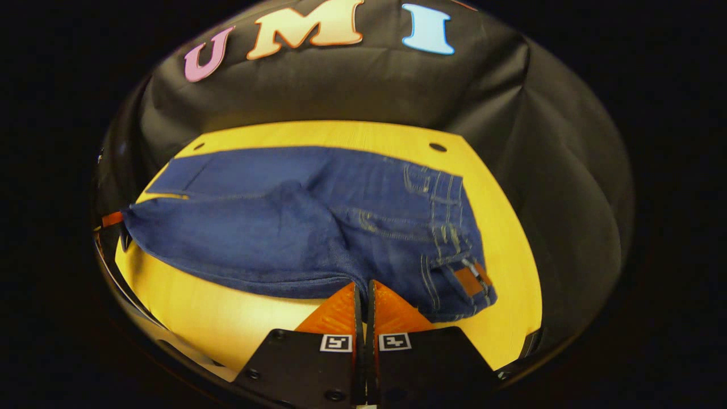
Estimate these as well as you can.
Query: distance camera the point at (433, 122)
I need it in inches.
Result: 21.1 in
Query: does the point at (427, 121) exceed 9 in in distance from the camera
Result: yes
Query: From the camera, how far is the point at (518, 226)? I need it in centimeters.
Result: 27.1 cm
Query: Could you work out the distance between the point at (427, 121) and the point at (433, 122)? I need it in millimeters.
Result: 21 mm
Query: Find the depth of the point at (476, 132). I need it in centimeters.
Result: 54.2 cm
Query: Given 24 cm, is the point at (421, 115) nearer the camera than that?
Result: no
